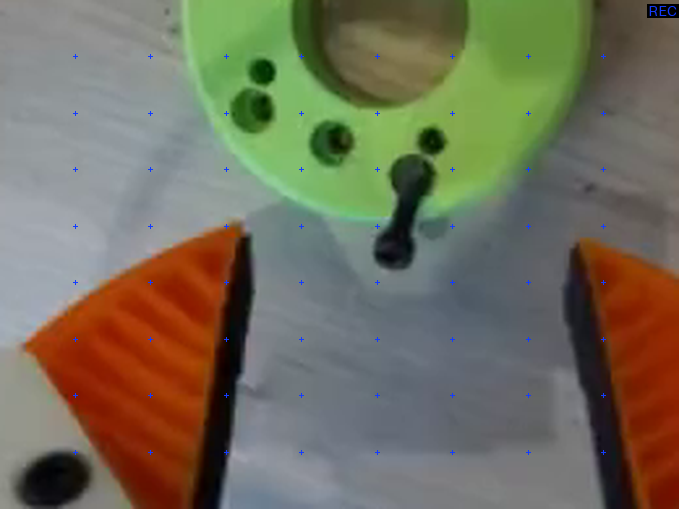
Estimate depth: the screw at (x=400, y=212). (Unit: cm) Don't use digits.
Twenty centimetres.
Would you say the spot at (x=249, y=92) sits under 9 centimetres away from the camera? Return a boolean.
False
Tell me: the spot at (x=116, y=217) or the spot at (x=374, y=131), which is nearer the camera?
The spot at (x=374, y=131).
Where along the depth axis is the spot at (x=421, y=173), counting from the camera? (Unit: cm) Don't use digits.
Twenty centimetres.
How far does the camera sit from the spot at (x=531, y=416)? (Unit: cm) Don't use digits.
Twenty-three centimetres.
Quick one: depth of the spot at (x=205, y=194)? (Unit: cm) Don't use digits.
Twenty-four centimetres.
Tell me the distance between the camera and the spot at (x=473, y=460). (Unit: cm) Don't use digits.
Twenty-four centimetres.
